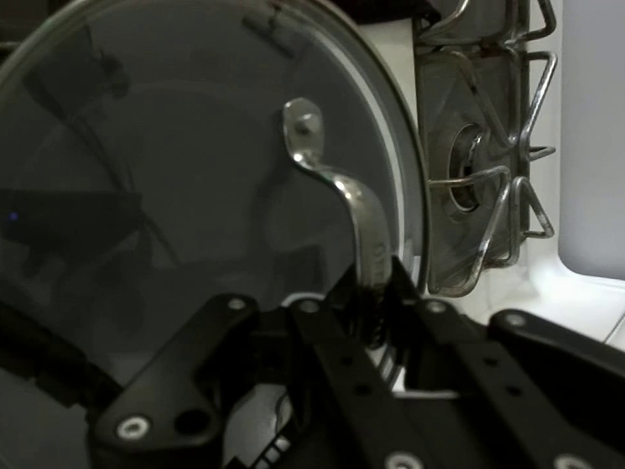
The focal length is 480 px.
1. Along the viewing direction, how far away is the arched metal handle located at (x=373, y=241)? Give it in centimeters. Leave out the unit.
15
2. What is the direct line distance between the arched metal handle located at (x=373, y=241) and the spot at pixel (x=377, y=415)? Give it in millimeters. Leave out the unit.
72
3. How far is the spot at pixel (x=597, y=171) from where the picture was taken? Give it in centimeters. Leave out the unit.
59
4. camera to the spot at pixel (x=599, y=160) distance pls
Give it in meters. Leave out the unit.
0.59
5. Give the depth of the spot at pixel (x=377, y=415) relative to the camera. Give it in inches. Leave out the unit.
3
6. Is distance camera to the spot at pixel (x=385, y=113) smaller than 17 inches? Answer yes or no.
yes
